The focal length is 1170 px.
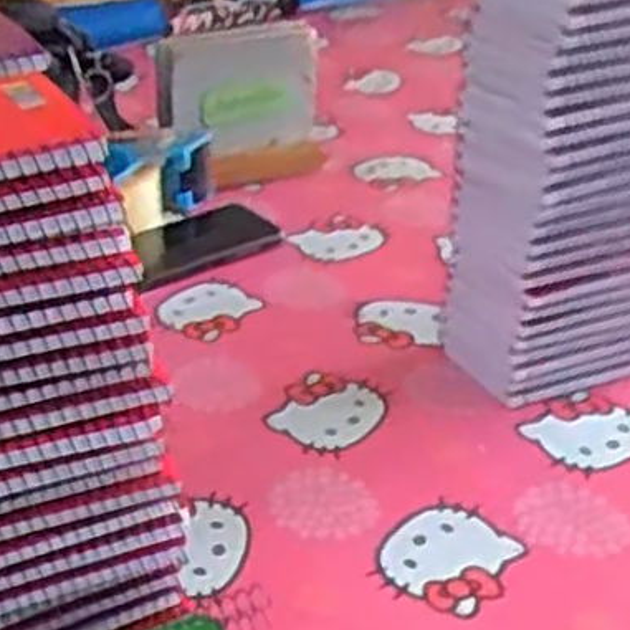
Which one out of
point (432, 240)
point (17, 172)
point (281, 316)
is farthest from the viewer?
point (432, 240)

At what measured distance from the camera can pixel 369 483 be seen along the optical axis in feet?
2.32

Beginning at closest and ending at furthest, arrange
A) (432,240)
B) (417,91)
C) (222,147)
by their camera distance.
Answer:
1. (432,240)
2. (222,147)
3. (417,91)

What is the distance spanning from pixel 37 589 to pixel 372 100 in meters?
0.92

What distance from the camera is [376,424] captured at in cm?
76.5

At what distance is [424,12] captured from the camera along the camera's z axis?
1555 millimetres

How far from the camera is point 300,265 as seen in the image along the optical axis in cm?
95.4

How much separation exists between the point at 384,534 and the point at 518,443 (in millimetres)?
129

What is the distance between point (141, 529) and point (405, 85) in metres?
0.94

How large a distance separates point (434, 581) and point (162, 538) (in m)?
0.19

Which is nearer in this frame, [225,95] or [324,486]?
[324,486]

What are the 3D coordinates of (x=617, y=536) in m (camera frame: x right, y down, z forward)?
(0.171, 0.126, 0.671)

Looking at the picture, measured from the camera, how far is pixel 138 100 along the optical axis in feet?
4.48

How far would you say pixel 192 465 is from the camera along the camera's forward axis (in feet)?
2.32

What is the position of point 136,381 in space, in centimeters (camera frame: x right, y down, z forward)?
(-7.3, 2.7, 47.0)

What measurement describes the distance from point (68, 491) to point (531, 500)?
32.1 cm

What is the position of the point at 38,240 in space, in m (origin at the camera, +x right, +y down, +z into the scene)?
(-0.102, -0.028, 0.429)

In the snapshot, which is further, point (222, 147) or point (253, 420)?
point (222, 147)

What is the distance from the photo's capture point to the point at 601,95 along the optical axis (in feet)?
2.27

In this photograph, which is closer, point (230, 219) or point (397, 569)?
point (397, 569)

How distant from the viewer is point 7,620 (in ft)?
1.56

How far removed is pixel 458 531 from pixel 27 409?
0.30 meters

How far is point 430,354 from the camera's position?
2.769ft
